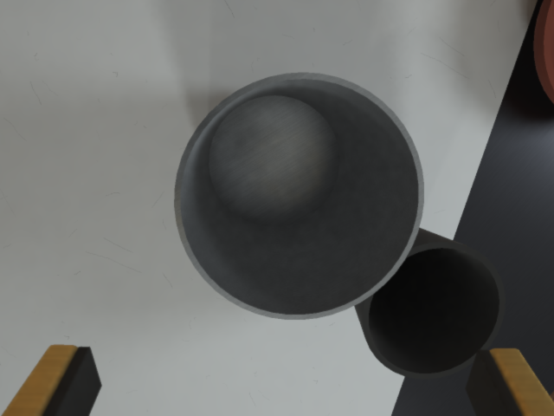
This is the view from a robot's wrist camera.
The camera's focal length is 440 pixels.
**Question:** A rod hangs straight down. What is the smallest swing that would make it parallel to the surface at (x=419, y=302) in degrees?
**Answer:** 6°.

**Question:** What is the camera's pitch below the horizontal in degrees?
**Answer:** 76°.

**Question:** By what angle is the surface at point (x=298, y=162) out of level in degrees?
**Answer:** 0°.

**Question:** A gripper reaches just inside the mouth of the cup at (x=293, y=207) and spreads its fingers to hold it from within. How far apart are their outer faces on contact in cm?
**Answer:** 9 cm.

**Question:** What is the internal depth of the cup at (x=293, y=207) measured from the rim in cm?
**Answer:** 12 cm.

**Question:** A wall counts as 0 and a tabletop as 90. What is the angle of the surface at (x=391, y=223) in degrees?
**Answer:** 1°.

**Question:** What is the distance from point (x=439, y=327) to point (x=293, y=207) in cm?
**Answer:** 11 cm.

